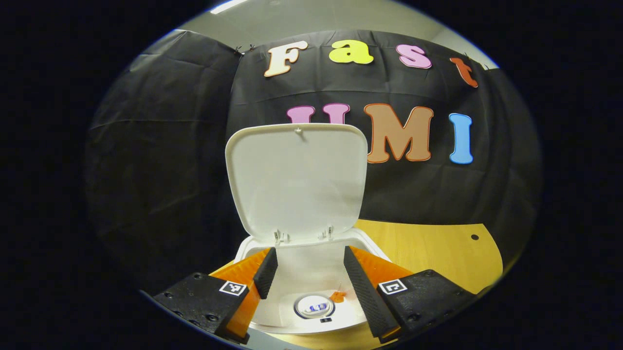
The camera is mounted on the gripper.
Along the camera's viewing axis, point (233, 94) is 735 millimetres out.
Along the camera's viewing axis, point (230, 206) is 849 millimetres out.
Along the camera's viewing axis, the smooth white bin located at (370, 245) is 203 millimetres out.
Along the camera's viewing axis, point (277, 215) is 212 millimetres out.
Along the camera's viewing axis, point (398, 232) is 544 millimetres out.
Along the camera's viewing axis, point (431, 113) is 481 millimetres out.
